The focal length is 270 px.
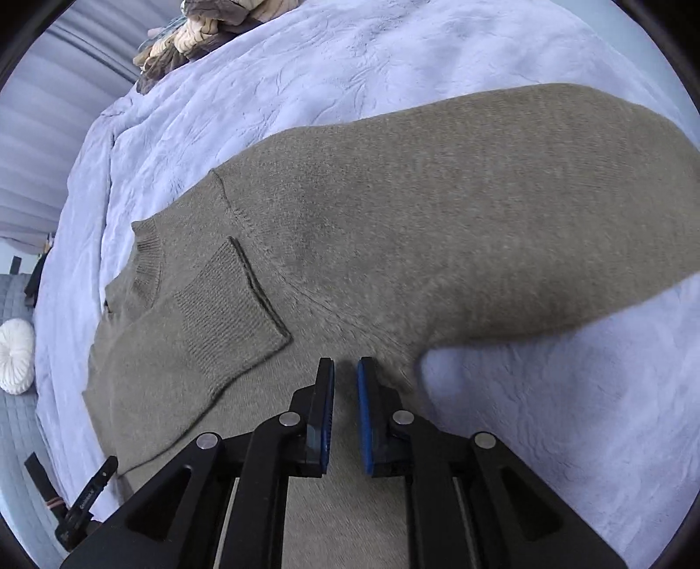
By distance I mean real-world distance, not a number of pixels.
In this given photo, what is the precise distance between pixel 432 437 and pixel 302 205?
0.426 feet

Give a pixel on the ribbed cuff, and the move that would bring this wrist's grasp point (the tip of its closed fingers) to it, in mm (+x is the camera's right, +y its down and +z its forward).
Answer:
(232, 306), offset (-69, -32, 27)

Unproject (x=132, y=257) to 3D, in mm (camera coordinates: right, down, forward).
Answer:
(-218, -44, 213)

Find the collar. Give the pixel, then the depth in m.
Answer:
(146, 258), 0.200 m

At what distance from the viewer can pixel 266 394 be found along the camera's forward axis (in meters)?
0.141

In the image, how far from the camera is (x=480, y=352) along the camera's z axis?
10.7 cm

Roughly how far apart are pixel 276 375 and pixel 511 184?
15.7 centimetres

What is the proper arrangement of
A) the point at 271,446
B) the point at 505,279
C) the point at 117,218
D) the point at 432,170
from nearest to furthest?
the point at 271,446
the point at 505,279
the point at 432,170
the point at 117,218

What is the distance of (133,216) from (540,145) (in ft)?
1.228

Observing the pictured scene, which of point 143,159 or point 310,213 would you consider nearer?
point 310,213

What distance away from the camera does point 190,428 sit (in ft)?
0.518

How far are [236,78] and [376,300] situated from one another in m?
0.264

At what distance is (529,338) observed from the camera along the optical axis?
0.097 metres

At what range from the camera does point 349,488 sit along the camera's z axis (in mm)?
115

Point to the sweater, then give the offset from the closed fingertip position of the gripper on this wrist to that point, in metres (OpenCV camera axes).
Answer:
(438, 197), offset (0.045, -0.086, -0.010)

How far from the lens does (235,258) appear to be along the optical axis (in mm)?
160

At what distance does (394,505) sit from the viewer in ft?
0.343

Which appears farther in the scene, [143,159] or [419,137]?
[143,159]

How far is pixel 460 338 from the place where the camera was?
0.110 meters

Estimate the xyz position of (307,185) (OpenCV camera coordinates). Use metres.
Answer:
(-0.021, -0.065, 0.145)
